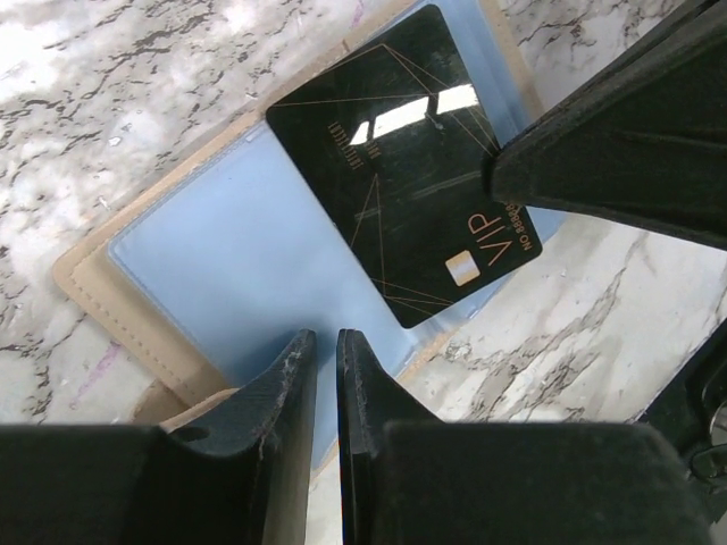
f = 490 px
Question: How far does the camera sit from point column 599, row 336? (Unit: millimetres) A rough figure will do. Use a full sentence.
Answer: Point column 599, row 336 has a depth from the camera of 228 millimetres.

Question: How far is point column 554, row 94 from me, looking through this camera? (Unit: millimetres) A rough figure will do. Use a full sentence.
Answer: The photo places point column 554, row 94 at a depth of 191 millimetres.

Question: Which sits further from the lens, point column 604, row 416 or point column 586, row 486? Use a full sentence.
Answer: Looking at point column 586, row 486 and point column 604, row 416, the one further back is point column 604, row 416.

Question: Need depth of point column 249, row 263 from the camera. (Unit: millimetres) A rough figure will do. Use a full sentence.
Answer: The camera sees point column 249, row 263 at a depth of 140 millimetres.

Question: Check whether the distance from the camera to point column 720, row 242 exceeds 72 millimetres. Return a boolean.
Answer: True

Question: How far is point column 423, row 105 from where the picture was taken? (Unit: millimetres) A rough figure will do. Use a full sentence.
Answer: The photo places point column 423, row 105 at a depth of 141 millimetres.

